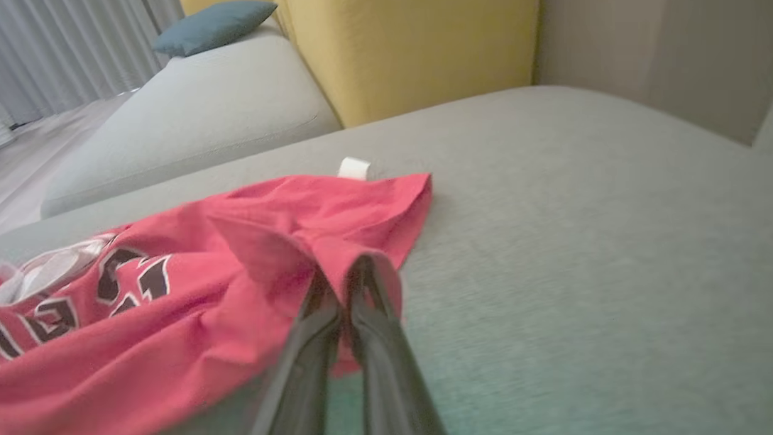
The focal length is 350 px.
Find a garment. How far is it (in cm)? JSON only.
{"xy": [63, 352], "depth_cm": 15.6}
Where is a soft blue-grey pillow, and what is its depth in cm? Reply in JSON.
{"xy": [205, 30], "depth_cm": 144.3}
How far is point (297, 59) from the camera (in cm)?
101.6
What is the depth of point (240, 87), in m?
0.766
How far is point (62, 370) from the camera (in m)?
0.155
